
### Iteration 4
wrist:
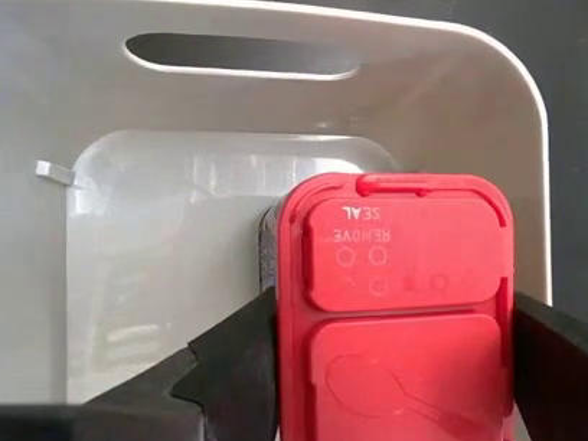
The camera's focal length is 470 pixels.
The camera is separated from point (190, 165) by 7 in.

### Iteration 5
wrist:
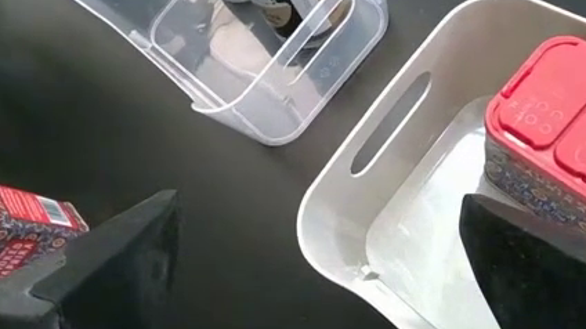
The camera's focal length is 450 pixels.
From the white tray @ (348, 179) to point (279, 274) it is 4 in.
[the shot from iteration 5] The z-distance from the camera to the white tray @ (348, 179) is 8 in.
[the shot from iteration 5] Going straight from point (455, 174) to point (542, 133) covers 3 in.
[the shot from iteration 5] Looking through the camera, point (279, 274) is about 10 in away.
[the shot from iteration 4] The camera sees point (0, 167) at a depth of 5 in.
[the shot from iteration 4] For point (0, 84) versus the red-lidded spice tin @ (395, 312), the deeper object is point (0, 84).
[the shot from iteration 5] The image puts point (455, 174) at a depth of 10 in.
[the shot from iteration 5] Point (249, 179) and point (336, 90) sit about 3 in from each other.
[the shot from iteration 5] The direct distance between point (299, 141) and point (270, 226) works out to 2 in.
